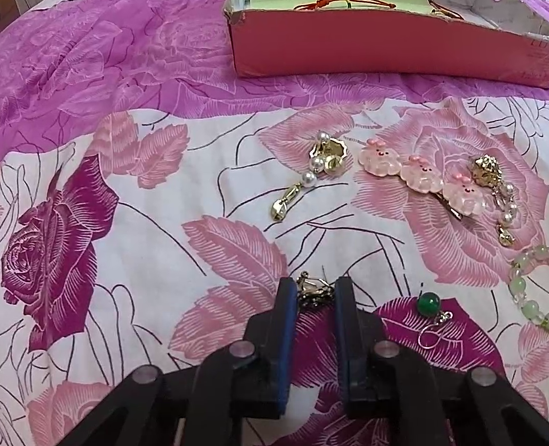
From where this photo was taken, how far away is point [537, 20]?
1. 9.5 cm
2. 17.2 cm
2. 17.2 cm

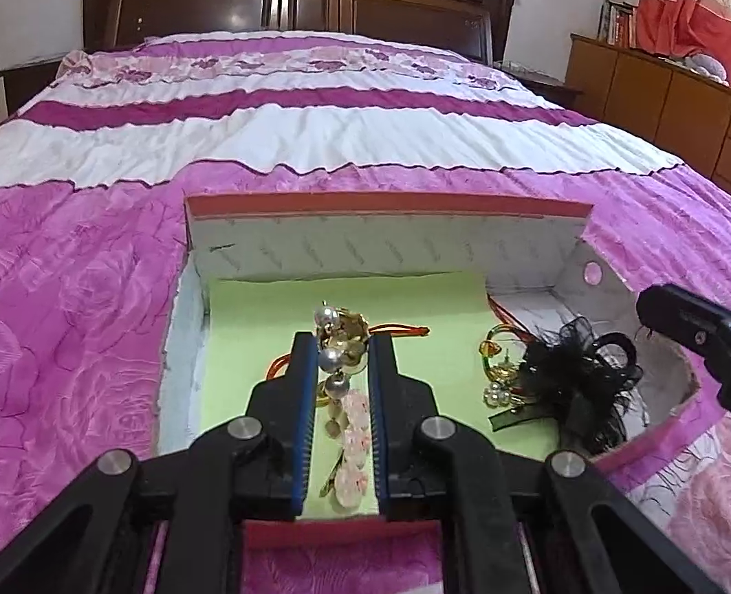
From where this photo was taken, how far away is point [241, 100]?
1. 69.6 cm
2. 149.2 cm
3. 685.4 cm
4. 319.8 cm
1. 69.6 cm

